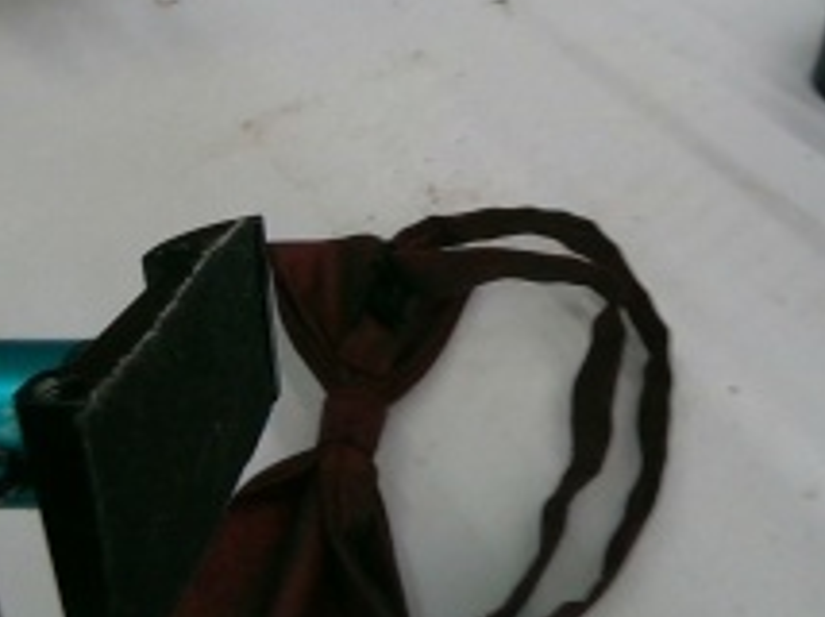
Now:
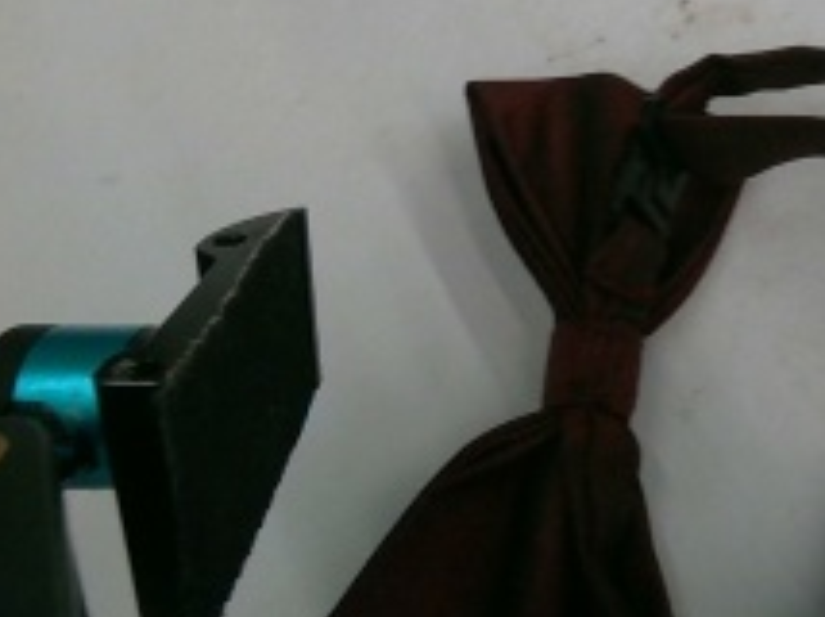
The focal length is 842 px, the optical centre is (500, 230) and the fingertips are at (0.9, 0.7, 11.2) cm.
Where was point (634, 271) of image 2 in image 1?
[374, 353]
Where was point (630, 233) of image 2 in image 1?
[369, 327]
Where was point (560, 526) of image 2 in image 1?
[317, 520]
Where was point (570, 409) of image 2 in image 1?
[327, 444]
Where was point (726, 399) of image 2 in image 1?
[453, 450]
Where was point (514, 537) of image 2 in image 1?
[285, 534]
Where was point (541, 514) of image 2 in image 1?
[302, 513]
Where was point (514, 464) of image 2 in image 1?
[289, 482]
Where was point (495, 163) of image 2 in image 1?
[283, 296]
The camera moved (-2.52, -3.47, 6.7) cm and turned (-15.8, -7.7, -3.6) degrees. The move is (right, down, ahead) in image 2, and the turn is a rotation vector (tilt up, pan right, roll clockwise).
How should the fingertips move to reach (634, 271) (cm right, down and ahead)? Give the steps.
Same point in image 1: (374, 353)
Lens distortion: small
Without the rotation = (374, 353) rotated by (15.8, 7.7, 3.6) degrees = (489, 115)
Disparity in y = 115 − 271 = -156 px
Pixels from centre = 115 − 230 = -115 px
Depth = (focal length × move down − pixels from centre × move ahead) ÷ disparity = (842 × (-3.47) − (-115) × 6.7) ÷ (-156) = (-2921.74 − (-770.5)) ÷ (-156) = -2151.24 ÷ (-156) = 13.8 cm
Right of the camera = (x − centre x) × depth ÷ focal length = (634 − 500) × 13.8 ÷ 842 = 2.2 cm
Down from the camera = (y − centre y) × depth ÷ focal length = (271 − 230) × 13.8 ÷ 842 = 0.7 cm
From the fingertips = (right, down, depth) − fingertips = (2.2, 0.7, 13.8) − (0.9, 0.7, 11.2) = (1.3, 0.0, 2.6) cm
If I closed now, would that point be between the fingertips? no
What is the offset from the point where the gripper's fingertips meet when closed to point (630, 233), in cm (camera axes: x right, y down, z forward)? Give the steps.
Same point in image 1: (369, 327)
Lens distortion: small
Without the rotation = (369, 327) rotated by (15.8, 7.7, 3.6) degrees = (485, 88)
Disparity in x = 485 − 630 = -145 px
Pixels from centre = 485 − 500 = -15 px
Depth = (focal length × move right − pixels from centre × move ahead) ÷ disparity = (842 × (-2.52) − (-15) × 6.7) ÷ (-145) = (-2121.84 − (-100.5)) ÷ (-145) = -2021.34 ÷ (-145) = 13.9 cm
Right of the camera = (x − centre x) × depth ÷ focal length = (630 − 500) × 13.9 ÷ 842 = 2.1 cm
Down from the camera = (y − centre y) × depth ÷ focal length = (233 − 230) × 13.9 ÷ 842 = 0.0 cm
From the fingertips = (right, down, depth) − fingertips = (2.1, 0.0, 13.9) − (0.9, 0.7, 11.2) = (1.2, -0.7, 2.7) cm
If I closed now, would that point be between the fingertips? no
